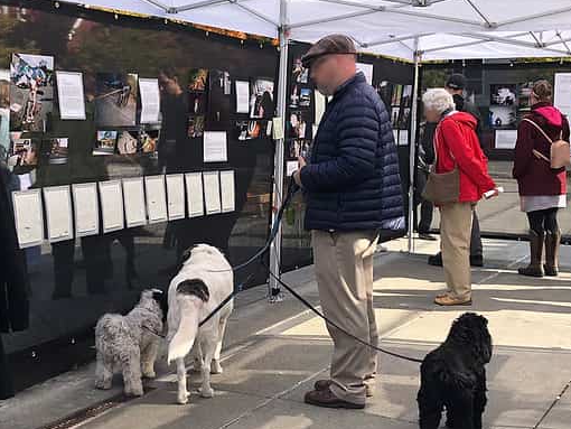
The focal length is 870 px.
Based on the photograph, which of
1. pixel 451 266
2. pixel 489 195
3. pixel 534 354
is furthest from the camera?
pixel 489 195

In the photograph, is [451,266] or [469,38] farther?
[469,38]

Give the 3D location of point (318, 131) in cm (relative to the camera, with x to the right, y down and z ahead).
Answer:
(18, -45, 472)

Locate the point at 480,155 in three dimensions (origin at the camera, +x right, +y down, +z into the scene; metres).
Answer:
(1.68, -0.51, 7.46)

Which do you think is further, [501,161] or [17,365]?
[501,161]

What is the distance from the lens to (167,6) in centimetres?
623

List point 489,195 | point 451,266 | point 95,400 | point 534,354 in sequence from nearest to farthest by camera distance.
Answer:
1. point 95,400
2. point 534,354
3. point 451,266
4. point 489,195

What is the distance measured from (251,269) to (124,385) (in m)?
2.68

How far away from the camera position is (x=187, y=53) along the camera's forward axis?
651cm

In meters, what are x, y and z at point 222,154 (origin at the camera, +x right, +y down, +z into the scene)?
(-0.51, -0.49, 7.05)

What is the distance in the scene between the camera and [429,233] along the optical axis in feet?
37.9

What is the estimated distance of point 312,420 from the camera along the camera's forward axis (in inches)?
188

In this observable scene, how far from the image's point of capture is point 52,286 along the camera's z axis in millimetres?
5435

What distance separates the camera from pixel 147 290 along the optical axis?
5561mm

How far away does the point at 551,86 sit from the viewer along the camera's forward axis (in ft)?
32.4

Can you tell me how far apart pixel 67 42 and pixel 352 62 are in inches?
72.1

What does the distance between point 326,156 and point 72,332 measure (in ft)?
7.13

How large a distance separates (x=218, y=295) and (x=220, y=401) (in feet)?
2.09

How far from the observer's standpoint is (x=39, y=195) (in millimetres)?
5194

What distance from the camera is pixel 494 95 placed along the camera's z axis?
1059 centimetres

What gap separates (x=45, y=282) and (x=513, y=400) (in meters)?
2.93

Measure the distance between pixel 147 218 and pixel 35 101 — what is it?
1.36 metres

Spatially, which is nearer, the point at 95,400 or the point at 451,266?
the point at 95,400
